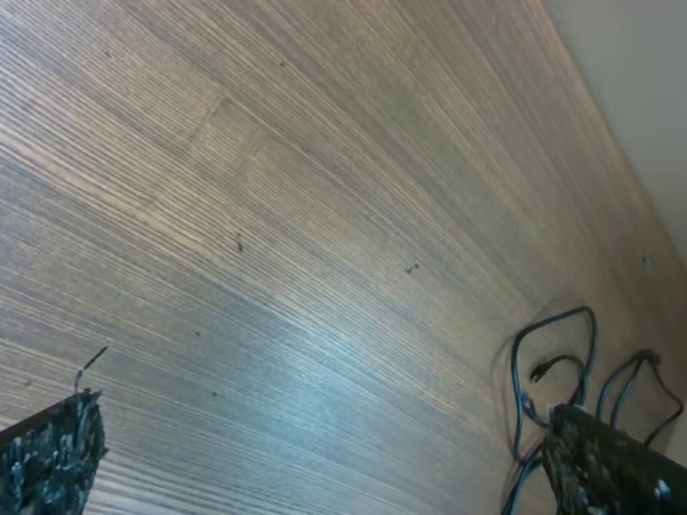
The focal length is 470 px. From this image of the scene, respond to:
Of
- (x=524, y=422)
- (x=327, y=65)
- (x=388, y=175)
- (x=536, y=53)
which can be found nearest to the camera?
(x=327, y=65)

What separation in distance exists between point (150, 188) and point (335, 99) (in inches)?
5.71

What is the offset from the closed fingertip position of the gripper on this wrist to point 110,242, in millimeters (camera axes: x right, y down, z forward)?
(-130, -43, 167)

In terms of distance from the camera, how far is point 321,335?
35.7 cm

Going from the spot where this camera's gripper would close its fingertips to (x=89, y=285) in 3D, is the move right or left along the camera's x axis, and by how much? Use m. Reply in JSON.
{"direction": "left", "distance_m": 0.141}

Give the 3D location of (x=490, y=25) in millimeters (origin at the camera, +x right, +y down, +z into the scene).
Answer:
(130, -207, 414)

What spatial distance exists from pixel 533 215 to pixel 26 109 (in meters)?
0.45

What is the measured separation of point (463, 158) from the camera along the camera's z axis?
41.9cm

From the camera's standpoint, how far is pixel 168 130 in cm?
27.2

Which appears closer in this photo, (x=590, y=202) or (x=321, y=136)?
(x=321, y=136)

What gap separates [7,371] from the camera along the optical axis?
0.24 m

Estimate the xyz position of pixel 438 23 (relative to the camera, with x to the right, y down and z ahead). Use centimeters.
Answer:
(7.7, -19.1, 37.9)

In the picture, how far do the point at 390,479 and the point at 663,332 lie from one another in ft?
1.83

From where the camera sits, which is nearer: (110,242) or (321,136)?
(110,242)

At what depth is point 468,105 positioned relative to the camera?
413 millimetres

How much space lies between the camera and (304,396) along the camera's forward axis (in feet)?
1.17

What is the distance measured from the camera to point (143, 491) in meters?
0.29

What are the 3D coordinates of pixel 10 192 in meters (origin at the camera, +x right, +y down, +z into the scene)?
(-0.171, -0.033, 0.232)

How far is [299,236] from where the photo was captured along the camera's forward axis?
0.33 meters

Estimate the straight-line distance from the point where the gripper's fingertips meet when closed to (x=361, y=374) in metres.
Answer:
0.30

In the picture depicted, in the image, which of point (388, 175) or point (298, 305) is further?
point (388, 175)

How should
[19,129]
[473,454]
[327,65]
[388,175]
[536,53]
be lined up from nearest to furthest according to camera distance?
[19,129] < [327,65] < [388,175] < [536,53] < [473,454]

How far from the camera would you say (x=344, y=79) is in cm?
33.6

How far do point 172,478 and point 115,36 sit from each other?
0.900 ft

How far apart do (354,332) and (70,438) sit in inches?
11.83

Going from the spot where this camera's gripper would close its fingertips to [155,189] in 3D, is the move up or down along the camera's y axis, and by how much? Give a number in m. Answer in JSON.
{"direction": "up", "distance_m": 0.074}

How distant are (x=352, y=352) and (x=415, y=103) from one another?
20.8 centimetres
